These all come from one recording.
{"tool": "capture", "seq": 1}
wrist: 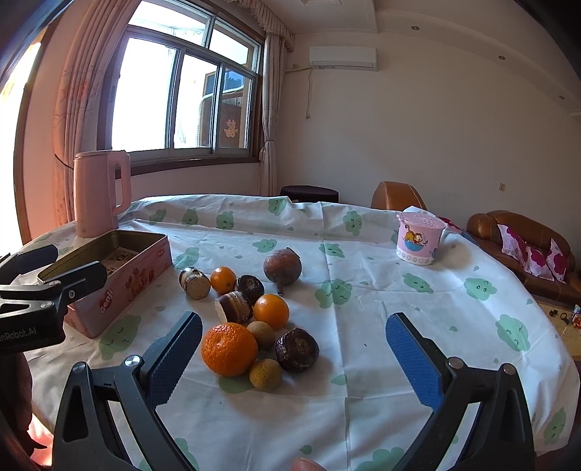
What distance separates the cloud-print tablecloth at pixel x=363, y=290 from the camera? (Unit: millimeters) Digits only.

294

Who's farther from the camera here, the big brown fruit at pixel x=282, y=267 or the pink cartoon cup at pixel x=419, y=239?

pink cartoon cup

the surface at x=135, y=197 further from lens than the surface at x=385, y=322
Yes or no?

Yes

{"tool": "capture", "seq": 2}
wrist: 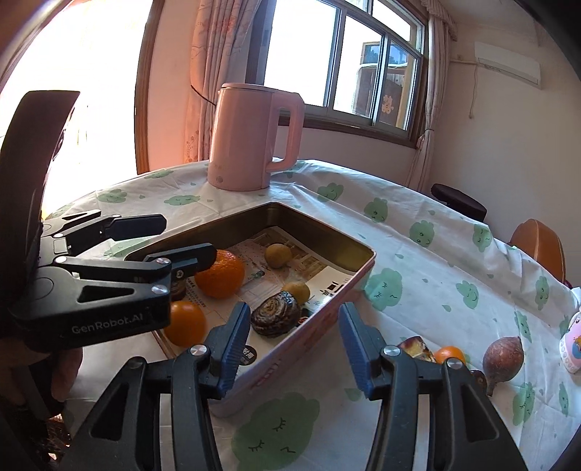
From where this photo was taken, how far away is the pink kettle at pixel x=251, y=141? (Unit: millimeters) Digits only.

376

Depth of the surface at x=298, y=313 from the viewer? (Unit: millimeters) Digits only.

159

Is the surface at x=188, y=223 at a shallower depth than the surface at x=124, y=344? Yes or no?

No

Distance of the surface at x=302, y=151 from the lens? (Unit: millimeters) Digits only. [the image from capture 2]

1283

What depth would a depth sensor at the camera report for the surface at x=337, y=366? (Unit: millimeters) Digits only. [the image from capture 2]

153

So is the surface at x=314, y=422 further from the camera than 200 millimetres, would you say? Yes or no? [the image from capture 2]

No

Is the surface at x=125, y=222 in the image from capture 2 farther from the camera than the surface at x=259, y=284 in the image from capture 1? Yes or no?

No

